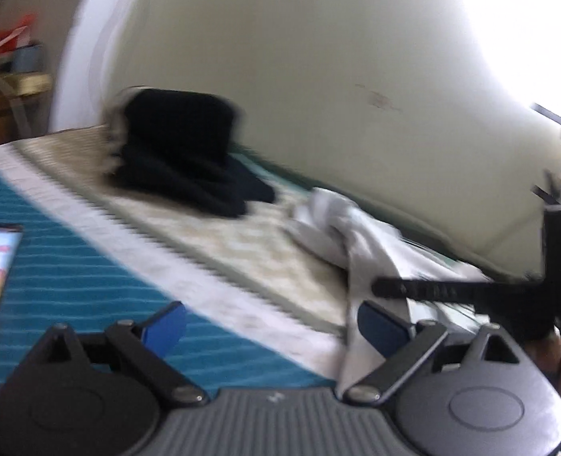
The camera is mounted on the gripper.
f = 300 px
Question: Looking at this photo, what's the depth of the spot at pixel (167, 75), in cm? Round it.
Answer: 52cm

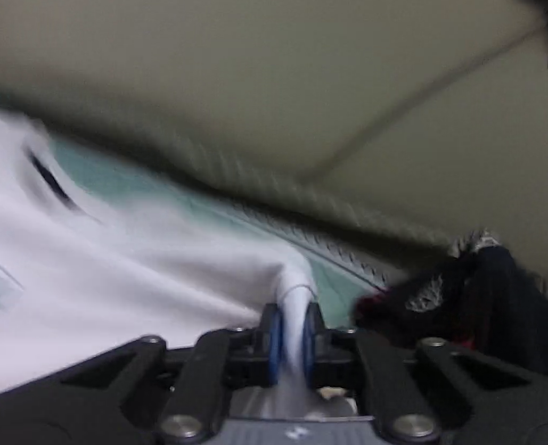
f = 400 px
Question: Looking at this photo, what's the depth of the spot at pixel (429, 159), in cm? Round it.
Answer: 29cm

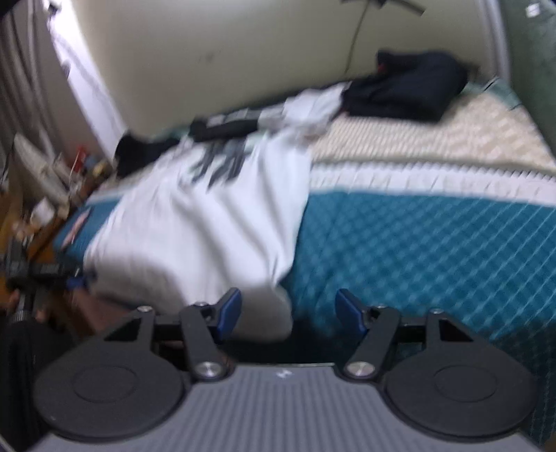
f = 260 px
Question: Looking at this photo, what's the depth of the spot at pixel (173, 86), in cm? Round it.
Answer: 73cm

